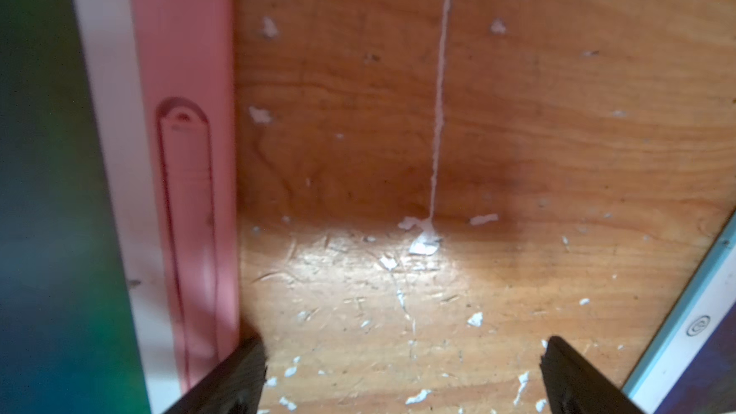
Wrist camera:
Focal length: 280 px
Q: Please say distance from gripper finger tip until the stylus. No need to be exact. Reply in plain English.
A: About 0.07 meters from the stylus.
